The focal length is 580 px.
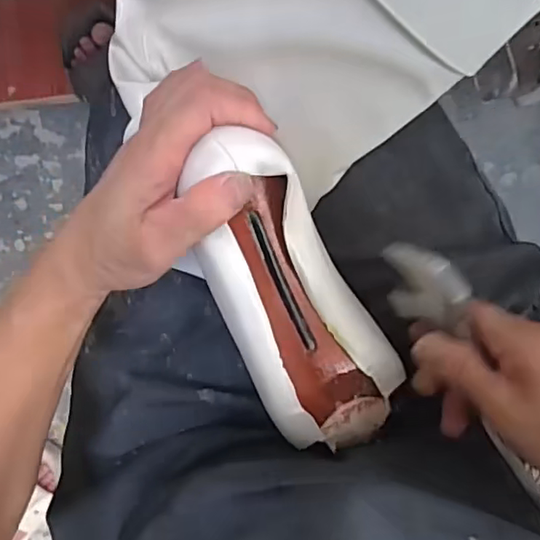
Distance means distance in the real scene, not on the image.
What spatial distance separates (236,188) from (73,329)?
4.85 inches

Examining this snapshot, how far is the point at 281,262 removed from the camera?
30.6cm

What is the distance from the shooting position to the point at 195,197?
10.25 inches

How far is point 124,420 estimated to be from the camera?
408 mm

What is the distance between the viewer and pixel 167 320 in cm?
40.0

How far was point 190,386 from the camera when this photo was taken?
392mm

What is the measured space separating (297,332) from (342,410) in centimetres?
6.6

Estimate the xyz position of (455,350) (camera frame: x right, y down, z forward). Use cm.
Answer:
(9.7, 4.2, 31.7)

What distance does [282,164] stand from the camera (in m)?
0.27

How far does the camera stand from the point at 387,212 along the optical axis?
0.36 m

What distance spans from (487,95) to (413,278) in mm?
525

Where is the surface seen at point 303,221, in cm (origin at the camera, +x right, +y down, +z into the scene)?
(1.6, -2.6, 30.5)

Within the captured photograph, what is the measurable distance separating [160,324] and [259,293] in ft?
0.39

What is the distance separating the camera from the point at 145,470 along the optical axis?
1.338 feet

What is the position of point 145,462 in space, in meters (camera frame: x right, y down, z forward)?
(-0.089, 0.135, 0.411)

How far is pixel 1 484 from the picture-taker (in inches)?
12.33

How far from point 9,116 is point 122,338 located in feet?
2.43

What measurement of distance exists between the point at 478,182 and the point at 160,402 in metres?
0.27
